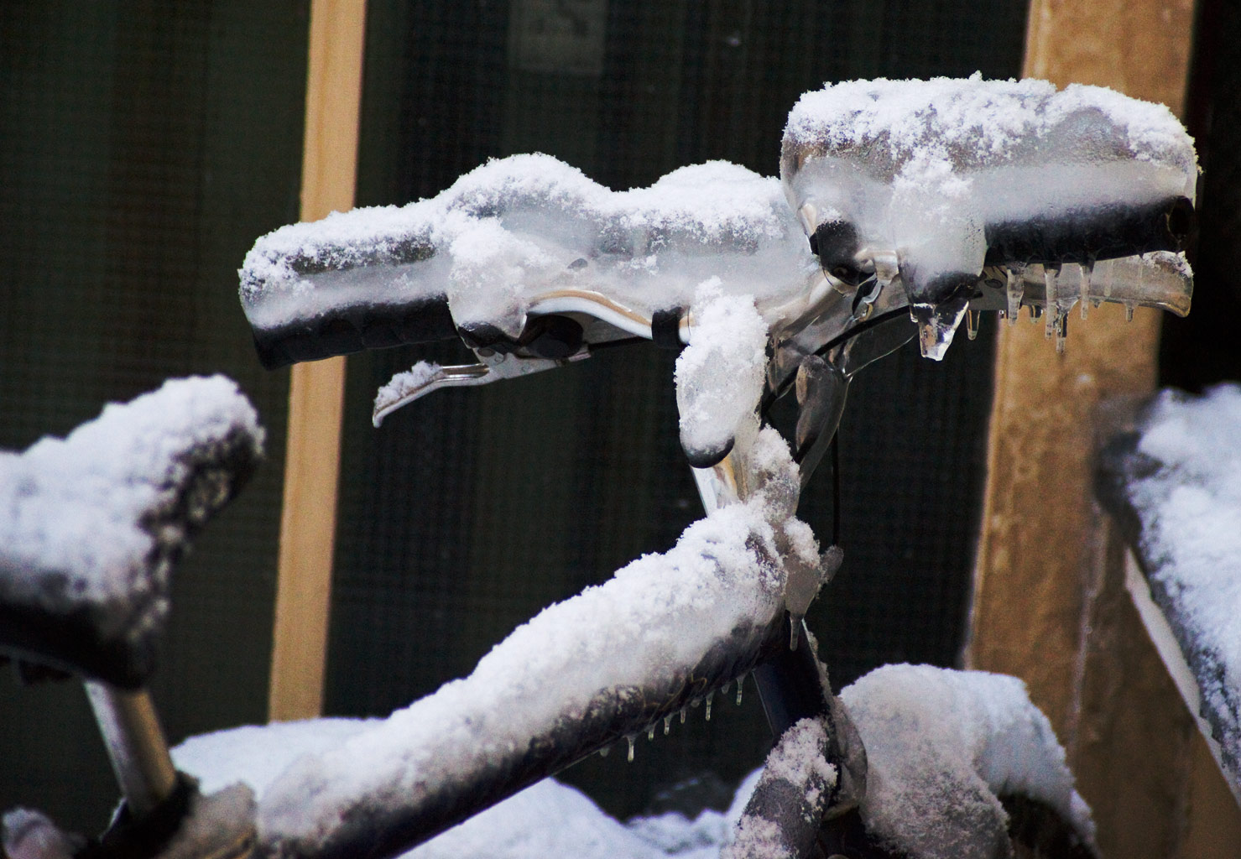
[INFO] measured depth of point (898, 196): 25.9 inches
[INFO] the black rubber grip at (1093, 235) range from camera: 24.7 inches
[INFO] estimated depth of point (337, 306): 31.5 inches
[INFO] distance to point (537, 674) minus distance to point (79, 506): 3.3 inches
